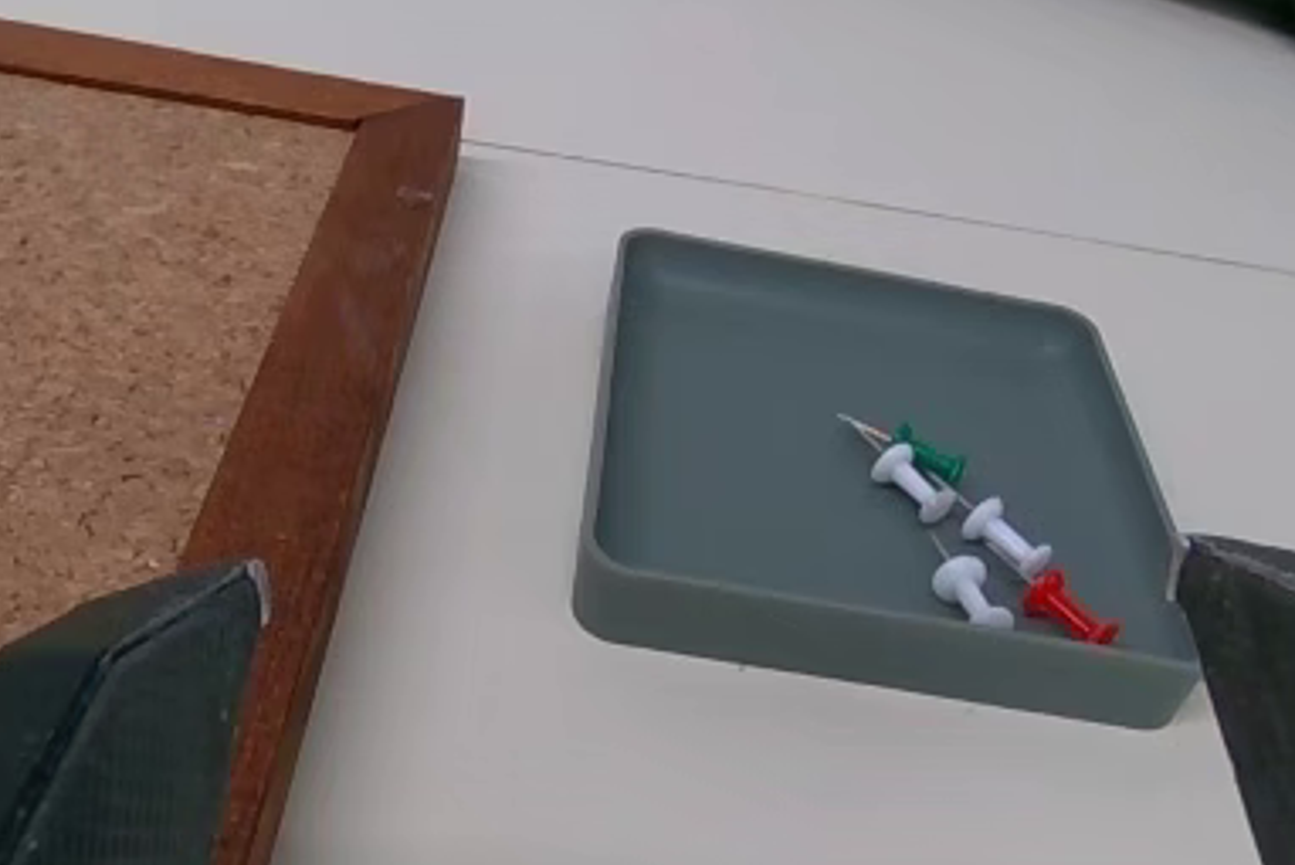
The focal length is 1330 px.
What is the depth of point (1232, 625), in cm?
9.4
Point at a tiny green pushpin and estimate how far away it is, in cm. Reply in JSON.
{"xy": [944, 469], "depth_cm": 22.2}
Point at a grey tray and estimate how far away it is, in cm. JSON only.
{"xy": [740, 541], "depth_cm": 19.9}
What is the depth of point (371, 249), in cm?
23.1
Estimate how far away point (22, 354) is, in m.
0.20
